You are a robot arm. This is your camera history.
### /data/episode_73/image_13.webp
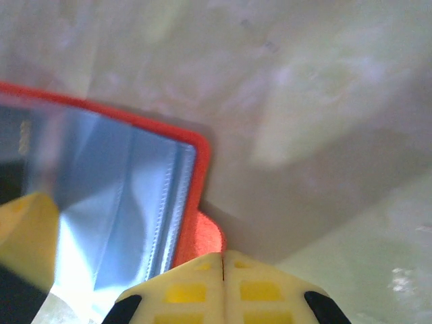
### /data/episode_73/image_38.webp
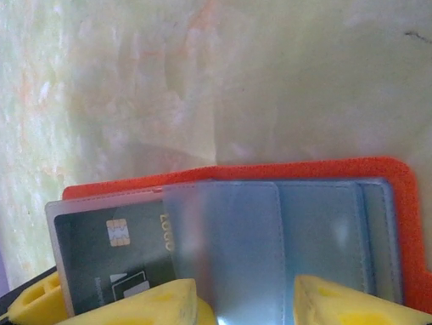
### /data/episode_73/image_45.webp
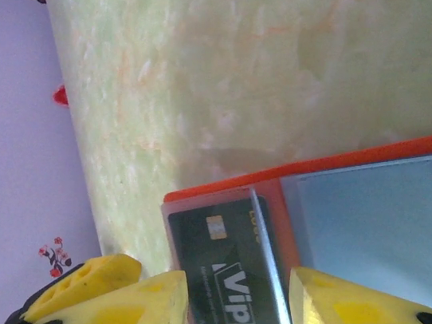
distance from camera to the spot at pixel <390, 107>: 9.5 cm.
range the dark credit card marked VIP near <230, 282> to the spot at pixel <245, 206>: 3.8 cm.
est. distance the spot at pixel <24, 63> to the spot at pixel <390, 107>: 58.9 cm.
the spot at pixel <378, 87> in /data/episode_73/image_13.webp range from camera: 8.5 cm.
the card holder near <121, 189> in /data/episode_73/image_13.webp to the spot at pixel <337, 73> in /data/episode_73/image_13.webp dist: 9.9 cm.
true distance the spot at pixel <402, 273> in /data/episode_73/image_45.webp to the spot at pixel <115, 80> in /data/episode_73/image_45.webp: 27.3 cm.
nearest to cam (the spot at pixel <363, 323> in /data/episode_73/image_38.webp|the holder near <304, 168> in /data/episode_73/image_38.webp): The spot at pixel <363, 323> in /data/episode_73/image_38.webp.
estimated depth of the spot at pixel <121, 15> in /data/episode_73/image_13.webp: 11.6 cm.
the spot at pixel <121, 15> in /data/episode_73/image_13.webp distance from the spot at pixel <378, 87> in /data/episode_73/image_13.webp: 10.9 cm.
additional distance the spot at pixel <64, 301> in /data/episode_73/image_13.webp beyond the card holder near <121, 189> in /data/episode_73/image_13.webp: 2.9 cm.
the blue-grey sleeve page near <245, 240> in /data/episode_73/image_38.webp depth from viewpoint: 11.1 cm.
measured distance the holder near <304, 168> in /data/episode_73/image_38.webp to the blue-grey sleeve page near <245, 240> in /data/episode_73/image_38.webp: 3.2 cm.
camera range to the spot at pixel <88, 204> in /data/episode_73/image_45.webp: 57.9 cm.
